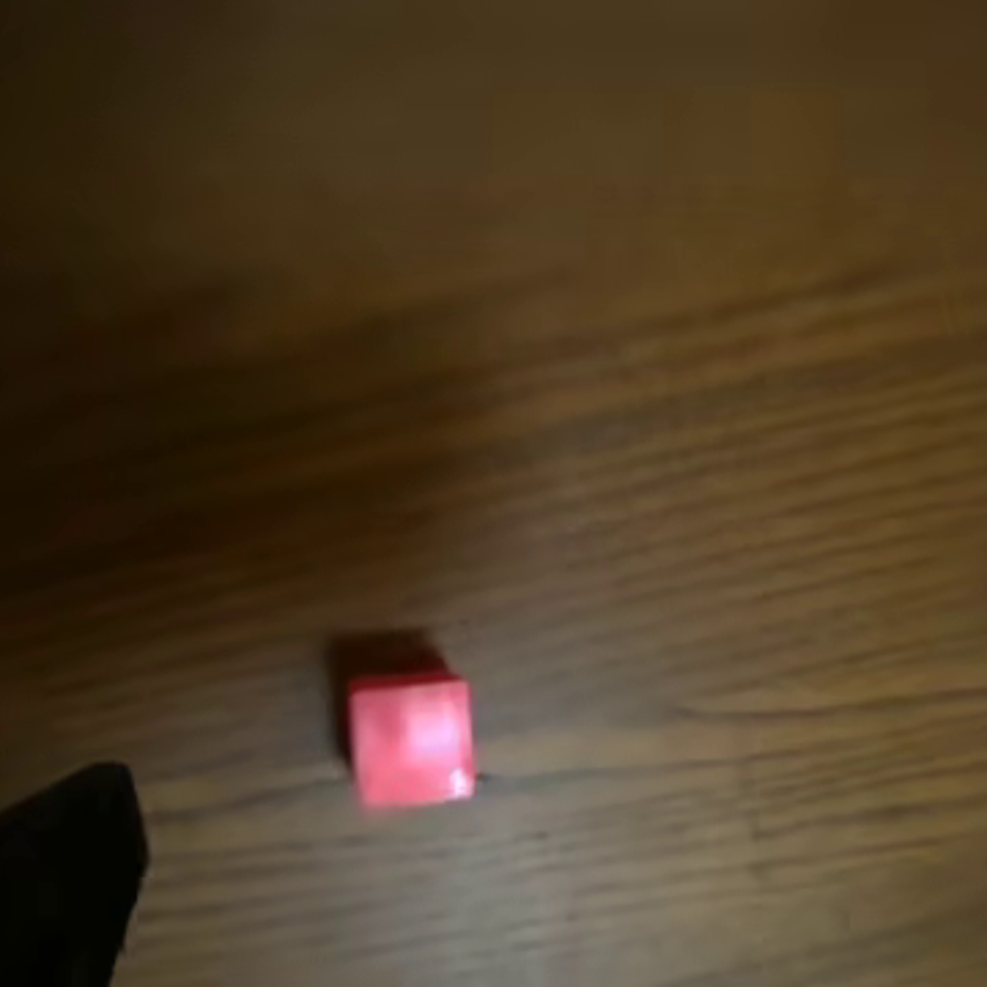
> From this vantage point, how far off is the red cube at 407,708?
20.0 cm or so.
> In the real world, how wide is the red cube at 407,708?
Around 2.7 cm across.
